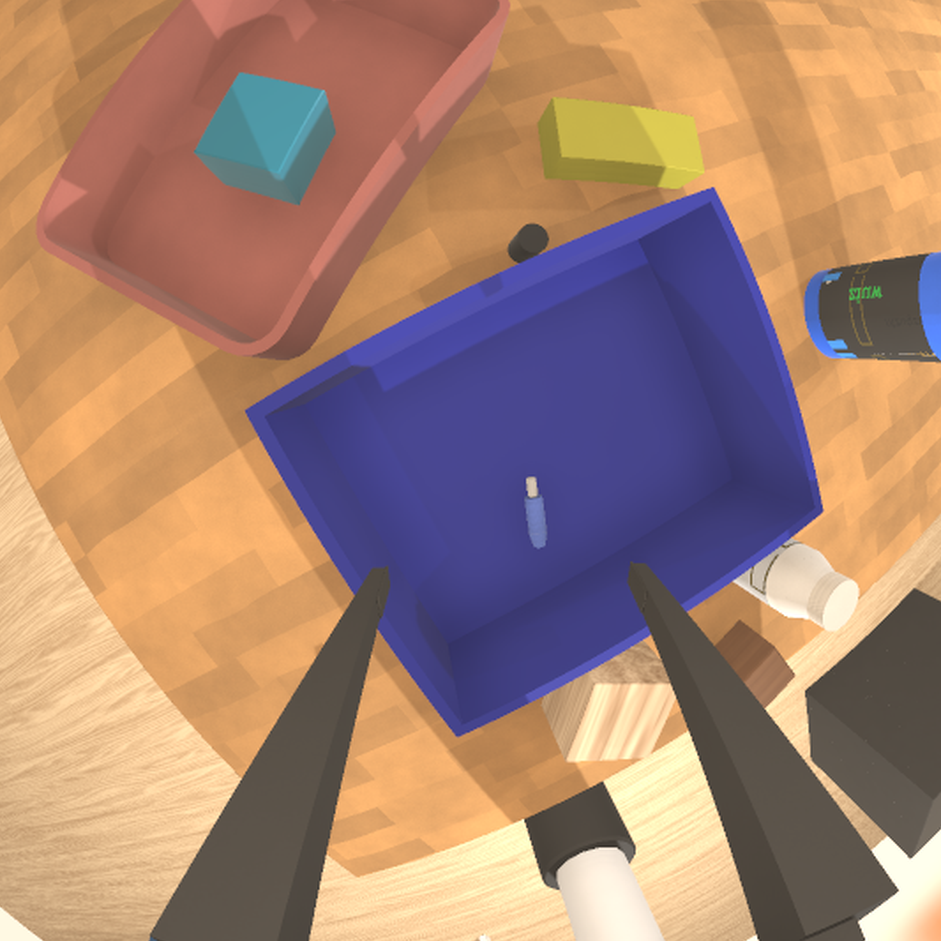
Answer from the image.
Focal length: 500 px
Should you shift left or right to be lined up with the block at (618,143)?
Right, as far as I can tell.
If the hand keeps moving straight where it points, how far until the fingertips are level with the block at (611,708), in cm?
Approximately 5.1 cm.
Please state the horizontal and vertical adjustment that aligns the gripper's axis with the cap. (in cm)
Move the gripper 1.5 cm to the right and 11.1 cm up.
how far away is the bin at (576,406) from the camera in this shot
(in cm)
Maybe 27.5 cm.
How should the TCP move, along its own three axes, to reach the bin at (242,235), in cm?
13.9 cm to the left, 12.4 cm up and 12.6 cm forward.
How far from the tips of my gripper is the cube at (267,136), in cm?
21.8 cm from the fingertips.
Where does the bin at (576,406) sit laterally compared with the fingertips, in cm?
Roughly 4.5 cm to the right.
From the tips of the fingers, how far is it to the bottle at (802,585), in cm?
About 17.9 cm from the bottle at (802,585).
